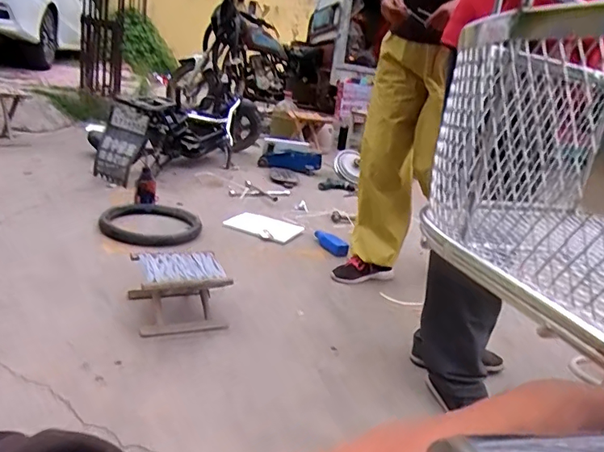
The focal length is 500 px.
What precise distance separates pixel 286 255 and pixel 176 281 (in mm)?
615

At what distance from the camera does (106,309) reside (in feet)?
4.339

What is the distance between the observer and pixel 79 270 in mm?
1577

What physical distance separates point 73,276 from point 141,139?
986 millimetres

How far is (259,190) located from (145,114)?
63.9cm

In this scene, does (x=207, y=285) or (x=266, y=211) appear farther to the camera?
(x=266, y=211)

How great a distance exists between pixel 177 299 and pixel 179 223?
470 millimetres

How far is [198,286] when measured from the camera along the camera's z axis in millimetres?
1336

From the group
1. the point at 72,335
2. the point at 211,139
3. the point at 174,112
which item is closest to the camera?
the point at 72,335

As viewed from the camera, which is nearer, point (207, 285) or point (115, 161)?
point (207, 285)

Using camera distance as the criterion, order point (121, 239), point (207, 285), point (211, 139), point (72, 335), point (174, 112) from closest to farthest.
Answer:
point (72, 335), point (207, 285), point (121, 239), point (174, 112), point (211, 139)

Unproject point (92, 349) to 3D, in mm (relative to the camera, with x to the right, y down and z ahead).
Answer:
(-497, 292, 1184)

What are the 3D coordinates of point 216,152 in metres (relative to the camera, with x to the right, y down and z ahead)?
(-0.489, -0.416, 2.839)

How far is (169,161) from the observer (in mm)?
2620

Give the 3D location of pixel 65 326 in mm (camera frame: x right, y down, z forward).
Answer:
(-572, 243, 1204)

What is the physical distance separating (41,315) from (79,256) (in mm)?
392

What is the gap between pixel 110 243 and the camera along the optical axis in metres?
1.687

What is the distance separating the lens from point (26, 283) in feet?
4.800

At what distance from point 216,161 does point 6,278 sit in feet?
5.146

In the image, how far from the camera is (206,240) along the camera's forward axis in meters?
1.828

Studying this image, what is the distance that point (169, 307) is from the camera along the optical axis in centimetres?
151.1

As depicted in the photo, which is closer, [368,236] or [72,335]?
[72,335]

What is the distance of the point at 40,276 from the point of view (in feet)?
4.903
